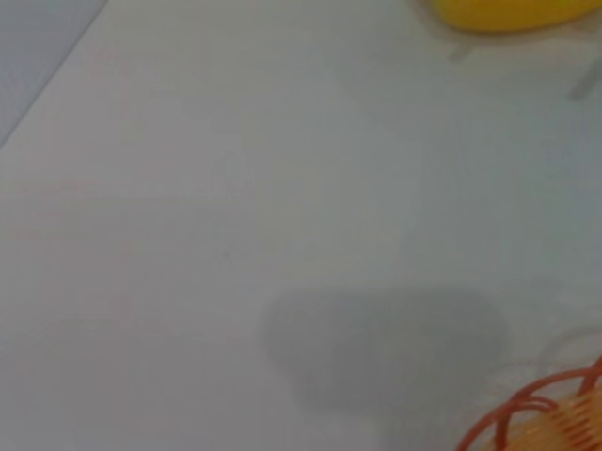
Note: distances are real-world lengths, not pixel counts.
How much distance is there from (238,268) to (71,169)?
0.516 ft

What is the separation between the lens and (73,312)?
0.328 meters

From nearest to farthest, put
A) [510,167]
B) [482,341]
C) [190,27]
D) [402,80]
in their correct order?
[482,341] → [510,167] → [402,80] → [190,27]

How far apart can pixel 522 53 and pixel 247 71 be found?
0.183 m

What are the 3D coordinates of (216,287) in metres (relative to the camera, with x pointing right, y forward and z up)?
(-0.043, 0.315, -0.033)

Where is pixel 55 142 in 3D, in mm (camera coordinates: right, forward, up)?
(-172, 415, 62)

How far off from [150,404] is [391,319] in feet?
0.412

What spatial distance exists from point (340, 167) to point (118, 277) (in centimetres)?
14.5

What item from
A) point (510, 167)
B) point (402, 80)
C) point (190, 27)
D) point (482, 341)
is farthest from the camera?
point (190, 27)

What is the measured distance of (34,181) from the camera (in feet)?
1.303

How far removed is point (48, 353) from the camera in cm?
31.6

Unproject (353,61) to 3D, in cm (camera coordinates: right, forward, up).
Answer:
(4.0, 39.2, 11.4)

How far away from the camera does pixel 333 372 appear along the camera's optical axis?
0.892 ft

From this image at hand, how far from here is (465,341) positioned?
0.265 meters

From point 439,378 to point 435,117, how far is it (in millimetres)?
162

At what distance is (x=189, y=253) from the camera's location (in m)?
0.332

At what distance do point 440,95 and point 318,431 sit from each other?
0.215 m

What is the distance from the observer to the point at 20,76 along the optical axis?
413 millimetres

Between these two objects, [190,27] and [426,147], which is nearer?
[426,147]

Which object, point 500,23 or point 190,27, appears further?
point 190,27

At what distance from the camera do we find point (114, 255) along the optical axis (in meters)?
0.345

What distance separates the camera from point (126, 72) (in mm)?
443
